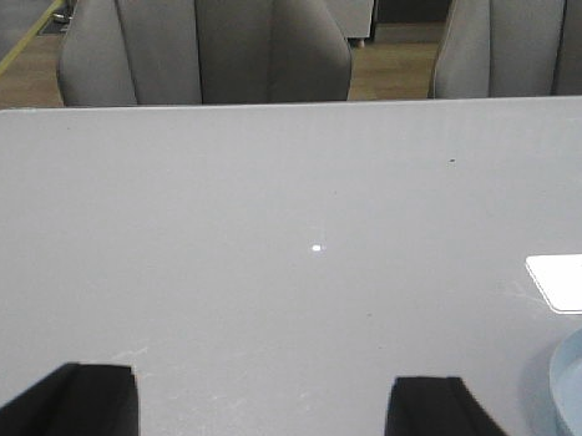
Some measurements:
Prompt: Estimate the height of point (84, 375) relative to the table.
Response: It's 28.0 centimeters up.

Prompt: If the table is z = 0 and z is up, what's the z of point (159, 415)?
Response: Its height is 0.0 centimeters.

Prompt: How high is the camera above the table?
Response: It's 36.0 centimeters up.

